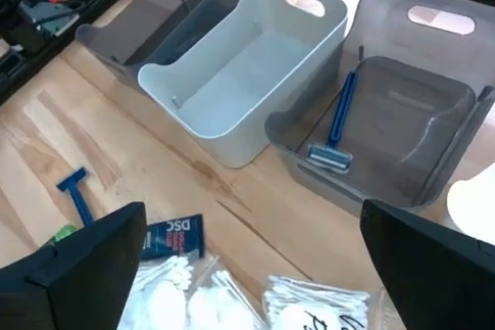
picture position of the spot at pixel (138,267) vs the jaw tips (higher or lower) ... lower
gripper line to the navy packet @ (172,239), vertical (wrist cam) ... 0.131 m down
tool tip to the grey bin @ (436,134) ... 0.282 m
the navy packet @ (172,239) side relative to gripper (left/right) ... left
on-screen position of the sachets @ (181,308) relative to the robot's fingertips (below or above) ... below
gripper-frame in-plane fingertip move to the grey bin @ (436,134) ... 0.187 m right, 0.029 m down
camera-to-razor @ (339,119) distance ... 0.340 m
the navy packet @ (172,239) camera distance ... 0.331 m
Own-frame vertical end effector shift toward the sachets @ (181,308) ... down
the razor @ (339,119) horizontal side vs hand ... right
